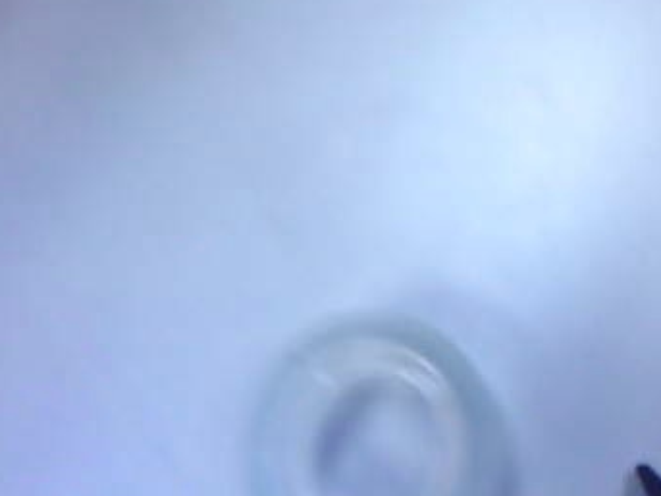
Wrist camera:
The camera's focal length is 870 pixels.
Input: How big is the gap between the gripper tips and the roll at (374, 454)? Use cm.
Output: 8.0 centimetres.
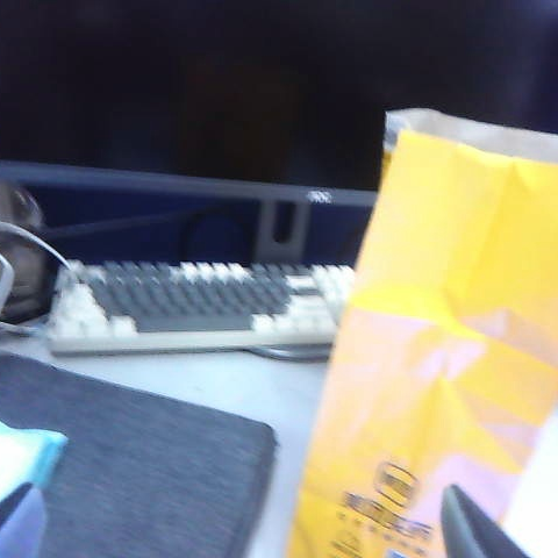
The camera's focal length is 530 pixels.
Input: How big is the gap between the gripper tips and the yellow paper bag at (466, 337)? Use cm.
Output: 15.7 centimetres.
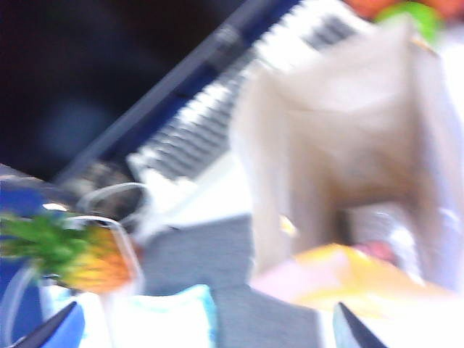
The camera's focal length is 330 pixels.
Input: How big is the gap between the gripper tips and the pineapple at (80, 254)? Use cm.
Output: 43.0 centimetres.
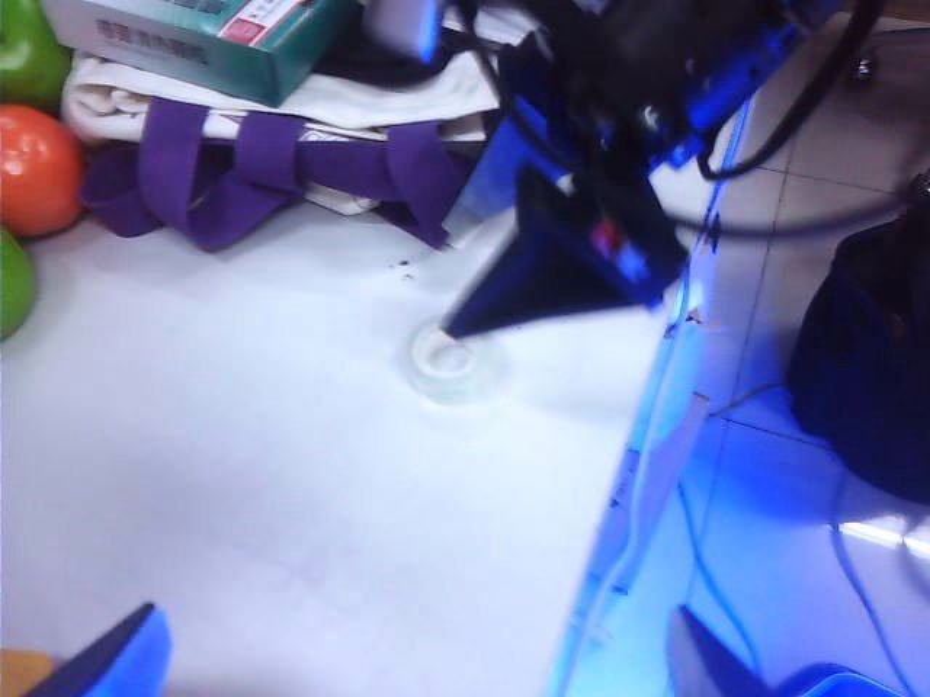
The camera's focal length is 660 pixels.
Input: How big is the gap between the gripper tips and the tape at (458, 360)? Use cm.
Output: 25.8 centimetres.
